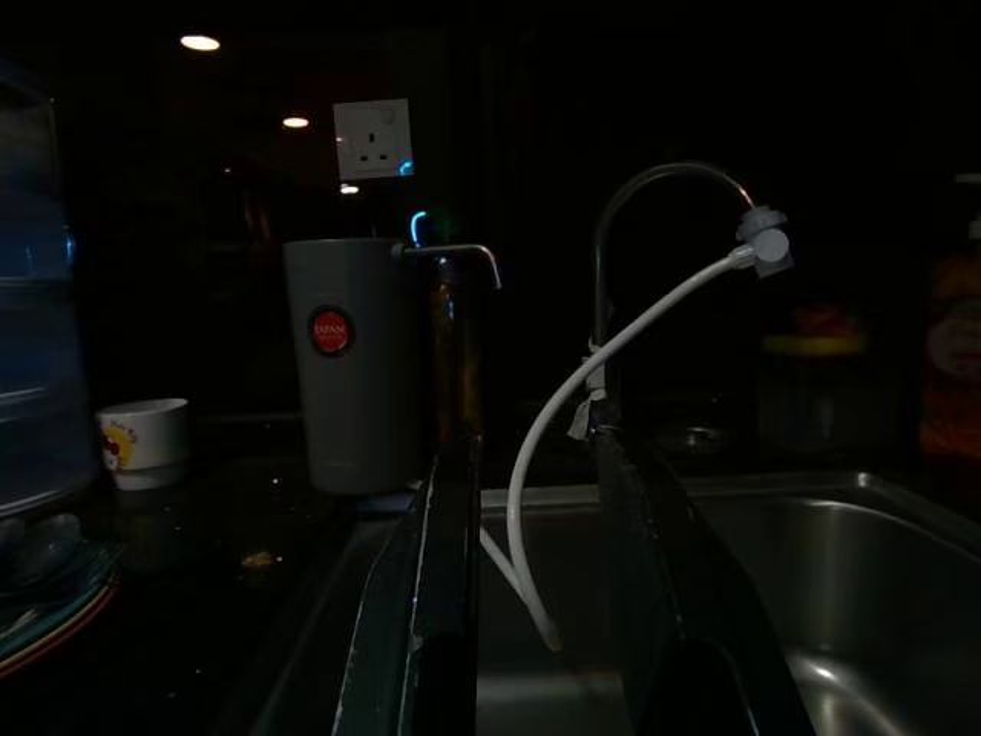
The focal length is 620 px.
Input: The grey canister — how long is it?
Output: 24.2 cm
Input: how wide the grey canister is?
Output: 11.7 cm
Input: How far into the scene is the cup, counting from the camera?
Output: 61.6 cm
